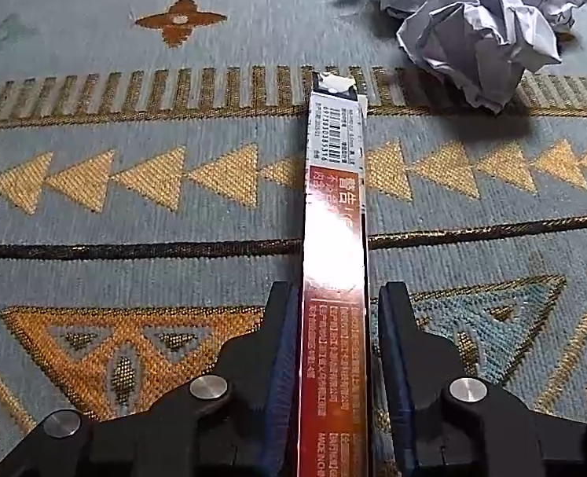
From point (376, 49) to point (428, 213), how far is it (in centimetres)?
8.9

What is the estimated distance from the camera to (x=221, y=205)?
0.516ft

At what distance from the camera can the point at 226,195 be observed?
159 mm

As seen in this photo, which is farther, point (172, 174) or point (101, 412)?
point (172, 174)

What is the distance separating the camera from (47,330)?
0.130 meters

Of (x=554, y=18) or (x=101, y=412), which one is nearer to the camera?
(x=101, y=412)

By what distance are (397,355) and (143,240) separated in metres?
0.090

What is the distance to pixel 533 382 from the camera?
5.11 inches

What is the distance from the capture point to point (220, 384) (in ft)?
0.276

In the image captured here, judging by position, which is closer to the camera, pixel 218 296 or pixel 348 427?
pixel 348 427

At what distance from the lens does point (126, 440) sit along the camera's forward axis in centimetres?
7.7

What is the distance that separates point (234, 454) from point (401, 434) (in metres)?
0.028

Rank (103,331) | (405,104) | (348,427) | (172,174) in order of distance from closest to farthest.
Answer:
(348,427) → (103,331) → (172,174) → (405,104)

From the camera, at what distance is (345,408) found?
0.368 ft

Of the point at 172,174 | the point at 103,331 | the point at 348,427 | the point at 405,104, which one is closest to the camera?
the point at 348,427

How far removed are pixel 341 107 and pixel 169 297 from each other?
0.297 feet

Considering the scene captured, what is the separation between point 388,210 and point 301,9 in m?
0.122

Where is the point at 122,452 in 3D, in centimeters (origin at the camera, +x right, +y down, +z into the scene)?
(-3.0, 3.7, 7.4)

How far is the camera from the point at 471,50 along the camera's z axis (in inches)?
6.52

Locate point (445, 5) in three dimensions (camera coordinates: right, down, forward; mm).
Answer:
(59, -90, 166)

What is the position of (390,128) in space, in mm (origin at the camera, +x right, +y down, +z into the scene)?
(37, -42, 179)

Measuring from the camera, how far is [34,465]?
0.064m

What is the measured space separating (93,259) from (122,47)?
10.7cm
